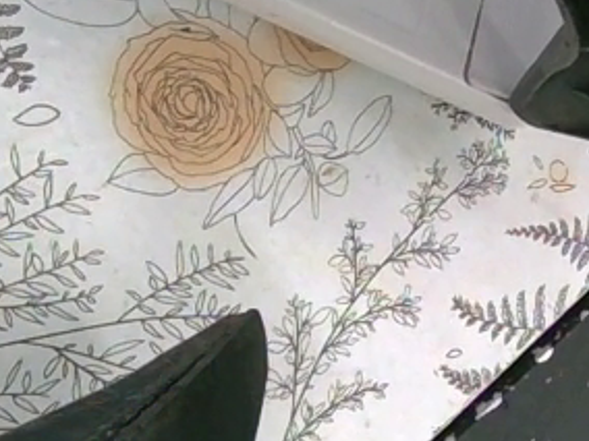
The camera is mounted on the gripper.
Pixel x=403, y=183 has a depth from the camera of 25.1 cm.
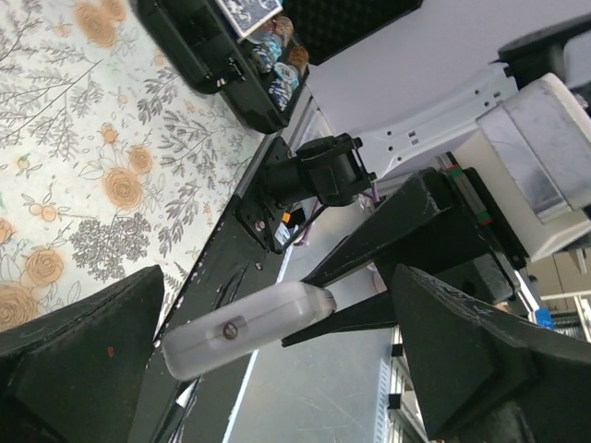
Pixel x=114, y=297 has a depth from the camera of 10.4 cm.
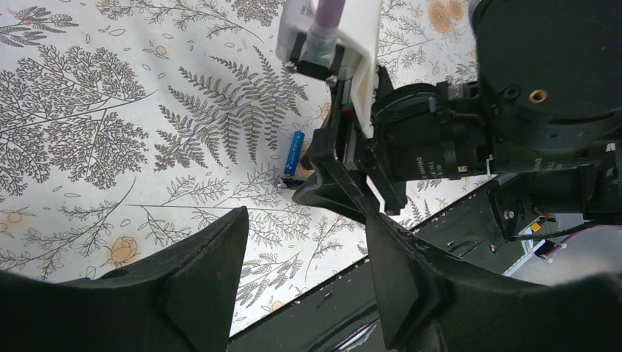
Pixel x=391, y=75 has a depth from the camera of 37.2 cm.
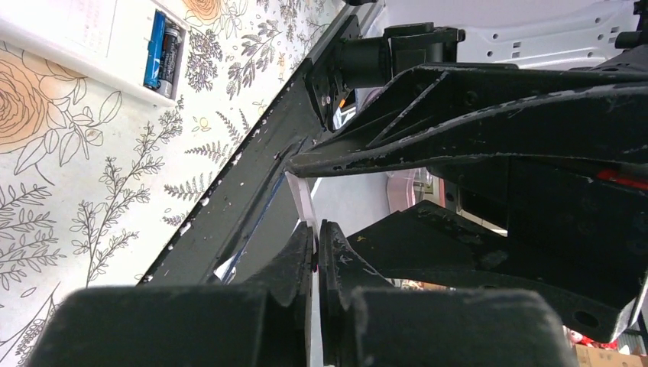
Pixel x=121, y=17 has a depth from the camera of 15.8 cm.
